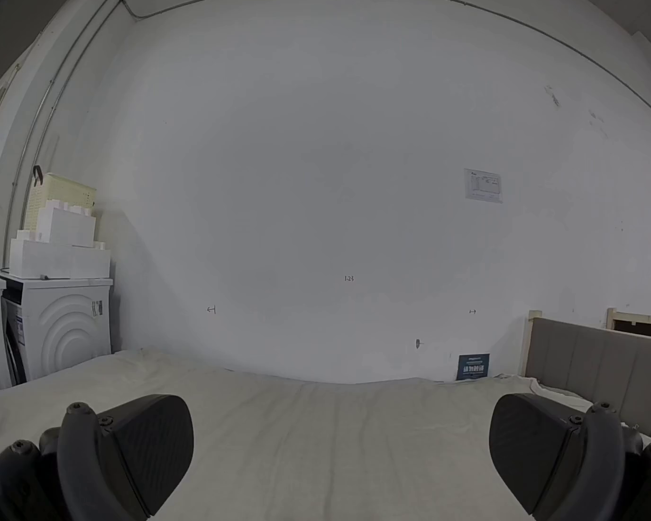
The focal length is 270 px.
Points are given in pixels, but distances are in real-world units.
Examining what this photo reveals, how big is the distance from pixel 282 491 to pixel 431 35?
2.250 meters

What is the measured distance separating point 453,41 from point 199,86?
1.644 m

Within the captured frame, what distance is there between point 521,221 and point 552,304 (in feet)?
1.659

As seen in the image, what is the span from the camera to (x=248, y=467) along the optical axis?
48.1 cm

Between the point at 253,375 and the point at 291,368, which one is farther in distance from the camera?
the point at 291,368

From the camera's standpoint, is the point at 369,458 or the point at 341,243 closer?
the point at 369,458

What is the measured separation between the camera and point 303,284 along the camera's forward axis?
1.202 metres

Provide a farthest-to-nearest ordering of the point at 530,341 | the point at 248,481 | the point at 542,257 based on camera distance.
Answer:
the point at 542,257
the point at 530,341
the point at 248,481

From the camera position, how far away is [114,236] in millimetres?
1282

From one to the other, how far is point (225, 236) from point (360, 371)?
0.896 m

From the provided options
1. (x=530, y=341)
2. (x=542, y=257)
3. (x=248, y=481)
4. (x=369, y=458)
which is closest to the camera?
(x=248, y=481)

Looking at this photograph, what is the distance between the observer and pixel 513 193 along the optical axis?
117.5 centimetres

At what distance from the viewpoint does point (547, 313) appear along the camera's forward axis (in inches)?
44.05

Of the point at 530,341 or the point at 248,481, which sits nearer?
the point at 248,481

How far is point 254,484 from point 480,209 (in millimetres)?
1397

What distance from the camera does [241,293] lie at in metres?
1.215

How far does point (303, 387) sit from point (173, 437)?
104.8 centimetres

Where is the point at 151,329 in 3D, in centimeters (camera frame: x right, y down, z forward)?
(-94.4, 36.3, 122.9)

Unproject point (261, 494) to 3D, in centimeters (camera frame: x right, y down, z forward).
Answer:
(-13.8, 47.0, 39.9)

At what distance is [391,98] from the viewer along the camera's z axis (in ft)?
4.061

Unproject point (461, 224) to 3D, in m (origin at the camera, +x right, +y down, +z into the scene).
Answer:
(0.655, -0.176, 1.182)

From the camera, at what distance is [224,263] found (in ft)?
4.033

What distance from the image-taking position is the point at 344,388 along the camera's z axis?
102.7 centimetres
